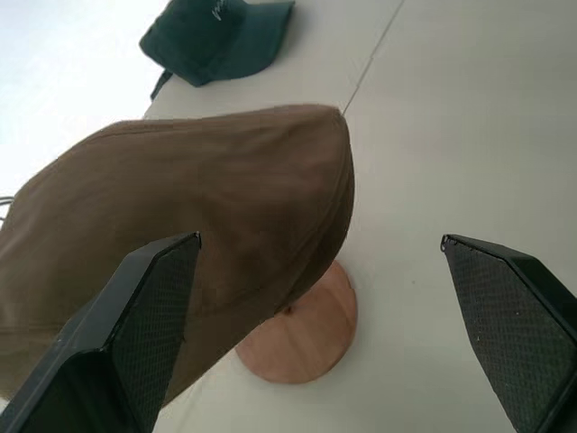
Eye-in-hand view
Distance from the surface at column 279, row 258 to the surface at column 379, row 46?
Answer: 43.5 cm.
Can you measure the surface at column 206, row 14 to the surface at column 251, row 156?
Answer: 50.5 cm.
In this picture, how far from the camera is the surface at column 116, row 130?
Answer: 18.5 cm.
Which is closer to the camera if you compare the surface at column 350, row 304 and the surface at column 317, row 20?
Answer: The surface at column 350, row 304.
Between the surface at column 206, row 14 and the surface at column 279, row 258, what's closest to the camera?
Answer: The surface at column 279, row 258.
What depth does the camera see the surface at column 251, row 156 at?
Answer: 16.7 cm.
What's the distance from my viewpoint to the surface at column 379, row 46?
Answer: 47.5 cm.
